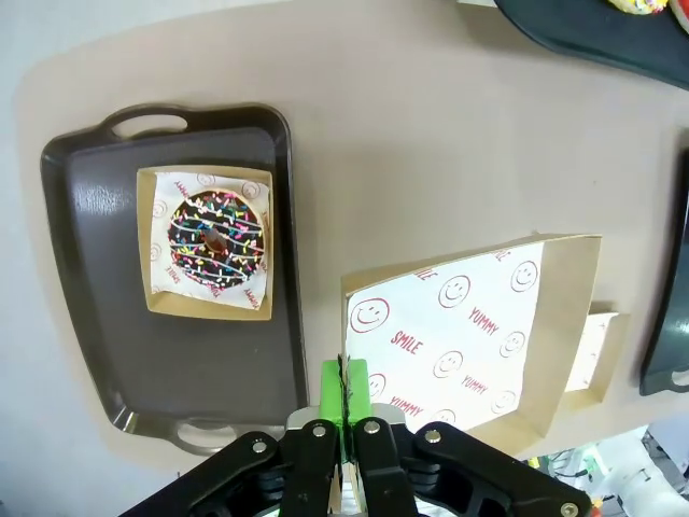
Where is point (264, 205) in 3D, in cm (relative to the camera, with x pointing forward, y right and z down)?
(33.4, -6.9, -5.1)

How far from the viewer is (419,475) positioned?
9.3 cm

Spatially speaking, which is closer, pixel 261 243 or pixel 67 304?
pixel 261 243

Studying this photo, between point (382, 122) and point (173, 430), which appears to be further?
point (173, 430)

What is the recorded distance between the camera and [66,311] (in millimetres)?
416

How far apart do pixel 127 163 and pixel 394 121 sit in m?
0.275

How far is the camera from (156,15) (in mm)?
309

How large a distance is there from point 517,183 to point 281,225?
0.243m

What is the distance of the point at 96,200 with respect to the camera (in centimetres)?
36.7

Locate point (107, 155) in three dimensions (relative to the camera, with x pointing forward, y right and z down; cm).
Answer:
(35.1, -25.1, -11.5)

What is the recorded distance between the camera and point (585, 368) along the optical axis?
445 millimetres

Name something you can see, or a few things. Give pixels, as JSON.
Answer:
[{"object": "cardboard box", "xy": [567, 312]}]

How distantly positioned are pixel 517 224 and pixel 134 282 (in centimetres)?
42.5

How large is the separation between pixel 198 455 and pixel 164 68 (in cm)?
46.2

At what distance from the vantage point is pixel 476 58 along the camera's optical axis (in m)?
0.328

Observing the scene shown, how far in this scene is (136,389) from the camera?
0.449m

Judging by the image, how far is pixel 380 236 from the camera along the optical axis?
1.264ft

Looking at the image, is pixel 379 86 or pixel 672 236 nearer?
pixel 379 86
